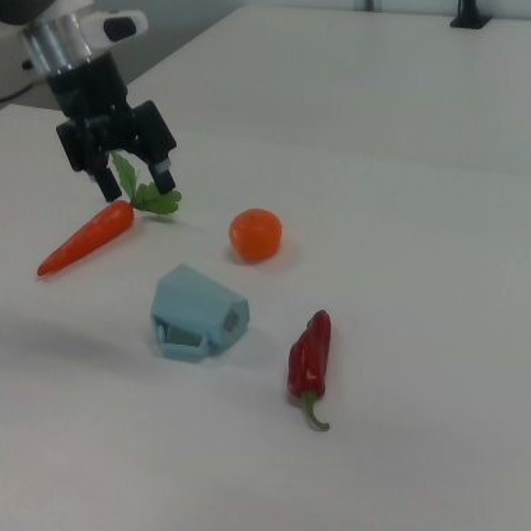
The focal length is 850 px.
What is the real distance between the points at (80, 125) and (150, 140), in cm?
10.3
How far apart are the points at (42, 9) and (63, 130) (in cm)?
18.3
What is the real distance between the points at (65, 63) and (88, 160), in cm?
13.7
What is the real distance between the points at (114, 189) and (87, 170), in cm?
3.9
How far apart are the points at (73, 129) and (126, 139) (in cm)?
8.9
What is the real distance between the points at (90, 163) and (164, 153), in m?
0.114
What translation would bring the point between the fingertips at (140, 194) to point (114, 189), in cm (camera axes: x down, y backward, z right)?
-0.5, -2.3, -3.8
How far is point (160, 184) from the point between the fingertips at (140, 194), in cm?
5.2
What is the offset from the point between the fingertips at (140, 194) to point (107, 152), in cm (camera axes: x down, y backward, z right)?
-4.8, 2.4, -3.2
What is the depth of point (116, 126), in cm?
94.1
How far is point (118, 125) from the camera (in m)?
0.939
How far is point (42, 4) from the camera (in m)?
0.833
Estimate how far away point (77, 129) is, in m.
0.977
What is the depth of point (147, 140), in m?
0.927
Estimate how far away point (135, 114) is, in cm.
91.5
